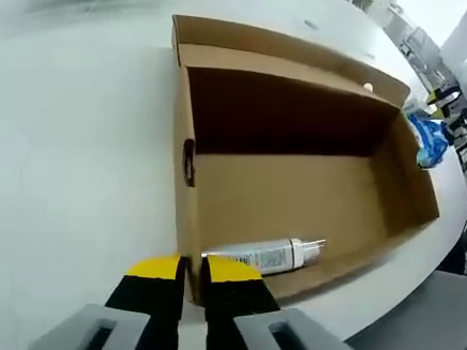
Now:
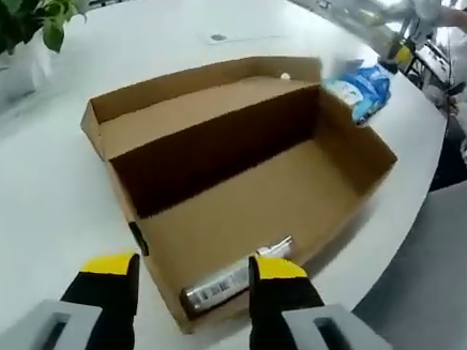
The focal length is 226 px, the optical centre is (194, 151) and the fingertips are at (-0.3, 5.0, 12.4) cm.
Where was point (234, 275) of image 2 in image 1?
[259, 255]
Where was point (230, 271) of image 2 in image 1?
[259, 249]
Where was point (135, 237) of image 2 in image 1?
[184, 158]
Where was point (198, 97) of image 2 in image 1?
[283, 64]
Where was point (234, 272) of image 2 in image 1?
[261, 252]
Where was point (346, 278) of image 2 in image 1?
[345, 310]
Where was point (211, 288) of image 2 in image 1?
[233, 259]
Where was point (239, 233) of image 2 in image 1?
[277, 212]
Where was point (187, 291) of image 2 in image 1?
[208, 251]
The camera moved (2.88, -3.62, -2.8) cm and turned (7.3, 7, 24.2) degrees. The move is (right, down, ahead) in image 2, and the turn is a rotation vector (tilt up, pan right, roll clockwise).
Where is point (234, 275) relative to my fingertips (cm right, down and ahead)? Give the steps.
In image 1: (259, 255)
Lens distortion: too large to triangulate
Estimated depth ≈ 18.3 cm
Right of the camera ≈ 3.6 cm
Down from the camera ≈ 11.3 cm
Offset = (right, down, depth) − fingertips = (3.6, 11.3, 18.3) − (-0.3, 5.0, 12.4) = (3.9, 6.3, 5.9) cm
Between the fingers? no
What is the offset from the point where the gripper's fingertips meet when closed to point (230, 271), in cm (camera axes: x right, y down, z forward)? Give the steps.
In image 1: (259, 249)
Lens distortion: too large to triangulate
Estimated depth ≈ 18.6 cm
Right of the camera ≈ 3.3 cm
Down from the camera ≈ 11.0 cm
Offset = (right, down, depth) − fingertips = (3.3, 11.0, 18.6) − (-0.3, 5.0, 12.4) = (3.6, 6.0, 6.2) cm
Between the fingers? no
